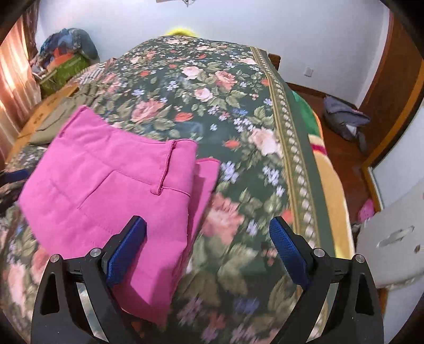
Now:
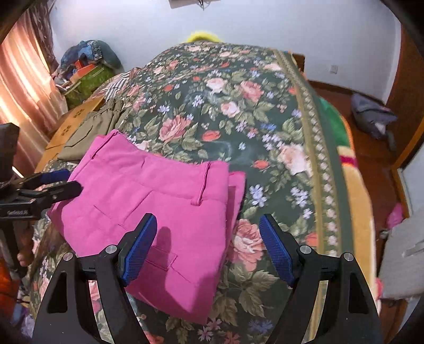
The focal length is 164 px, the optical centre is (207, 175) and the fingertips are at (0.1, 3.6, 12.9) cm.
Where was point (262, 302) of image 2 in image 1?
[243, 277]
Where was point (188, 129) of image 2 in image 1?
[161, 111]
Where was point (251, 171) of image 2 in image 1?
[222, 150]
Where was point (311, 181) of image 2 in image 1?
[282, 162]
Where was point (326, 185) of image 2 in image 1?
[297, 166]
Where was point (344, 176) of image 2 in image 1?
[315, 160]
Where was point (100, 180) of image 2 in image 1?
[63, 157]
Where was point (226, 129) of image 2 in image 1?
[198, 112]
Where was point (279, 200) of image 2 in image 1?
[251, 177]
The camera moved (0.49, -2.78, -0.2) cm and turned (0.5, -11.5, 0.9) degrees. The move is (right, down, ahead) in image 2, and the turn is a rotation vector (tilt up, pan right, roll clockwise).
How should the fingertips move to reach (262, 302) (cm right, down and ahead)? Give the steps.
In image 1: (243, 277)
Lens distortion: too large to triangulate
Estimated depth ≈ 11.3 cm
Right of the camera ≈ 5.2 cm
Down from the camera ≈ 11.9 cm
Offset = (right, down, depth) - fingertips = (5.2, 11.9, 11.3) - (0.1, 3.6, 12.9) = (5.1, 8.3, -1.6) cm
Would closing now pinch that exact spot? no
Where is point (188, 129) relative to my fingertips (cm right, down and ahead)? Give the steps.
In image 1: (161, 111)
Lens distortion: too large to triangulate
Estimated depth ≈ 26.5 cm
Right of the camera ≈ -3.1 cm
Down from the camera ≈ -7.7 cm
Offset = (right, down, depth) - fingertips = (-3.1, -7.7, 26.5) - (0.1, 3.6, 12.9) = (-3.2, -11.3, 13.6) cm
Would closing now pinch that exact spot? no
